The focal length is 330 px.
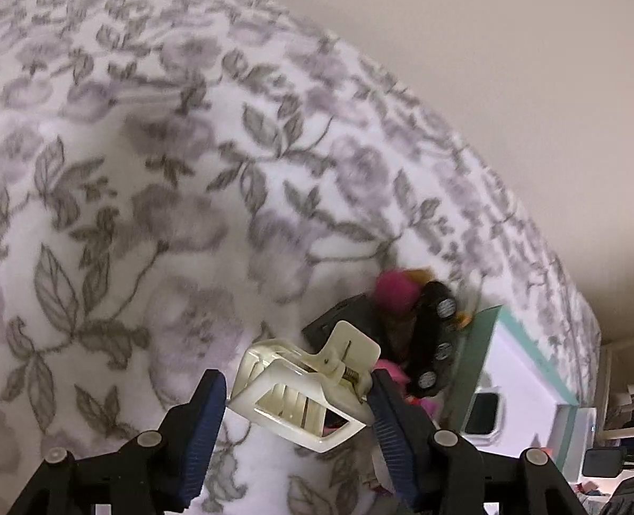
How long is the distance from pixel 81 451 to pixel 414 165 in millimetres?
369

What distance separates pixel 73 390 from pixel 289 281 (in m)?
0.155

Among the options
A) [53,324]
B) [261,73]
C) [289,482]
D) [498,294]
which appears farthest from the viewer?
[498,294]

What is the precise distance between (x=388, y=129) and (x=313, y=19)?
21.7 cm

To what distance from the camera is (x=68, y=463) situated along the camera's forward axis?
0.050 m

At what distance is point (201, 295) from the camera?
0.621ft

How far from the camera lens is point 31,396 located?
0.120 meters

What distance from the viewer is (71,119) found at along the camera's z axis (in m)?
0.189

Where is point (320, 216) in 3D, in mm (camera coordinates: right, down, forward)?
(3, -31, 247)

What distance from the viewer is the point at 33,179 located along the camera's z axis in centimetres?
16.2

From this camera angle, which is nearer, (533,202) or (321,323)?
(321,323)

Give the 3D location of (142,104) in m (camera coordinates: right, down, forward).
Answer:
(-0.139, -0.131, 0.219)

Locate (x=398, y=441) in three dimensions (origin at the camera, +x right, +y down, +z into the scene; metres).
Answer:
(0.023, 0.049, 0.075)

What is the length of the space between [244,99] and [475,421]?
0.337 metres

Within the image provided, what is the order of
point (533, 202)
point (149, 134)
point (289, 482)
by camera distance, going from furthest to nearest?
point (533, 202) > point (149, 134) > point (289, 482)

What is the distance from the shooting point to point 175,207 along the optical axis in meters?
0.202

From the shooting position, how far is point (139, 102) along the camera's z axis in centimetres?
21.9

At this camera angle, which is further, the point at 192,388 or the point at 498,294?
the point at 498,294

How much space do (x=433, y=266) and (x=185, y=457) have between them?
25.9 centimetres

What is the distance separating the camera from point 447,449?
0.065 meters

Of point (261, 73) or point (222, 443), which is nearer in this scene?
point (222, 443)

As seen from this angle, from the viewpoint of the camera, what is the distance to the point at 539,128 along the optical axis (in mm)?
346

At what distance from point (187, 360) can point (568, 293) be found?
541 millimetres
